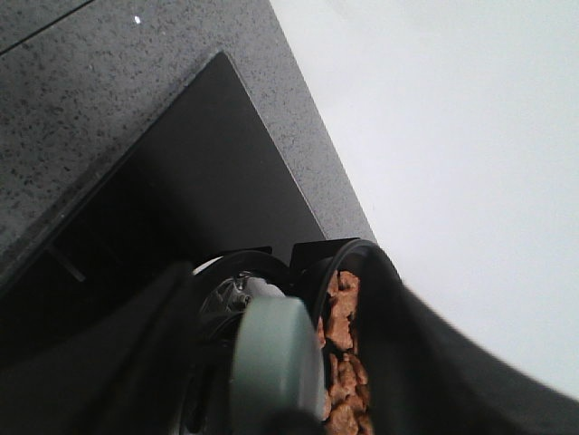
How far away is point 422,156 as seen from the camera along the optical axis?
42.3 centimetres

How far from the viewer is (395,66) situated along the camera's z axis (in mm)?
371

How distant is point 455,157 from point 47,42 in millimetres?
341

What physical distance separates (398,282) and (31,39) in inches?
6.75

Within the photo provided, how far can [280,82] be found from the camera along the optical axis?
359mm

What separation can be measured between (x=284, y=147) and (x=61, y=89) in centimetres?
18.6

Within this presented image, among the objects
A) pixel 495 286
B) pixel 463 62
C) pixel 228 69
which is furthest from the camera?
pixel 495 286

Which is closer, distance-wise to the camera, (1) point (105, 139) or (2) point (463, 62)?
(1) point (105, 139)

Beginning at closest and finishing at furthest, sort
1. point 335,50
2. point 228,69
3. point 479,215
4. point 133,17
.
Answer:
point 133,17
point 228,69
point 335,50
point 479,215

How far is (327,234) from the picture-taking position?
397 mm

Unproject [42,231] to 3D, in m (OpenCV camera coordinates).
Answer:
(-0.097, 0.013, 0.174)

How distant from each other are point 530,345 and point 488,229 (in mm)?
212

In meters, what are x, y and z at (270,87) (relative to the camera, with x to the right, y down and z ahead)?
(-0.016, -0.085, 0.344)

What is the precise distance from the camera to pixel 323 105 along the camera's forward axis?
1.371ft

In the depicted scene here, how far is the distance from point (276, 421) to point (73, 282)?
0.129 metres

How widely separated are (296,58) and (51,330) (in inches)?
11.83

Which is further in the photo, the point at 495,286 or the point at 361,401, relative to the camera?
the point at 495,286

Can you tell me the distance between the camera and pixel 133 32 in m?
0.229

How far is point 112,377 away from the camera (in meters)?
0.071

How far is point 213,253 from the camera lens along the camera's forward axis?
25.3 centimetres

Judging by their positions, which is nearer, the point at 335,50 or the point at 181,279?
the point at 181,279

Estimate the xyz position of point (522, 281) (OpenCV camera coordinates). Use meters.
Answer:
(0.256, 0.092, 0.493)

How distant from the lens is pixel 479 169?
413 millimetres
